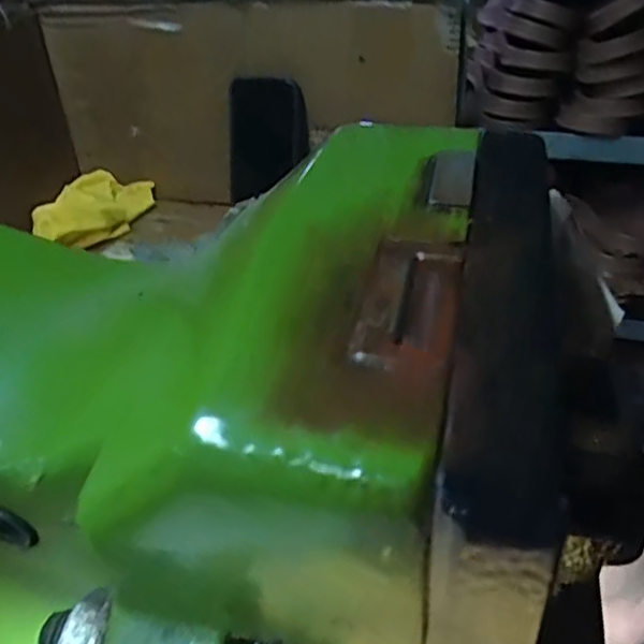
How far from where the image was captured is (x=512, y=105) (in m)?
0.721

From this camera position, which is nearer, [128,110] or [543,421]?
[128,110]

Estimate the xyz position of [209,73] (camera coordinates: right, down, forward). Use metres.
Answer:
(-0.129, -0.286, 0.768)

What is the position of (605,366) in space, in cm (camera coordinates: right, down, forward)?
(37.2, 5.8, 87.5)

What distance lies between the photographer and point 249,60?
771 mm

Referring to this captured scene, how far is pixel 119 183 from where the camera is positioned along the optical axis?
89.0cm

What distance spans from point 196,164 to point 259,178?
0.084 m

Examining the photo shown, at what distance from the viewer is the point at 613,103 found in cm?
68.0

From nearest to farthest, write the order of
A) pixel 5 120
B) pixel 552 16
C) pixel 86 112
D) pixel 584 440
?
1. pixel 552 16
2. pixel 5 120
3. pixel 86 112
4. pixel 584 440

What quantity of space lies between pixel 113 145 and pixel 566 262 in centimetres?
58.3

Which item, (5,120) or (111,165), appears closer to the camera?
(5,120)

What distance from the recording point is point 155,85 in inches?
31.15

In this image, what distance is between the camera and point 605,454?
3.142 ft

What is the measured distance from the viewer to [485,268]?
0.822 meters

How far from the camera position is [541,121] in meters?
0.727

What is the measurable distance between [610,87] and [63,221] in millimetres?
600

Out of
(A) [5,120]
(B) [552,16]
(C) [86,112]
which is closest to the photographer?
(B) [552,16]

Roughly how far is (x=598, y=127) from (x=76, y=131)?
629 mm

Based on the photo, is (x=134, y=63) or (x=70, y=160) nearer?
(x=134, y=63)

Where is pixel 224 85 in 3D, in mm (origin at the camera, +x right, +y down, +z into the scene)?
(-112, -274, 773)

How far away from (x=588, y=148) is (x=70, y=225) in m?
0.571

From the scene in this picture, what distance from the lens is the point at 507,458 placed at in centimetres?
100.1

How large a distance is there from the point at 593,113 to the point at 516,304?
248 millimetres
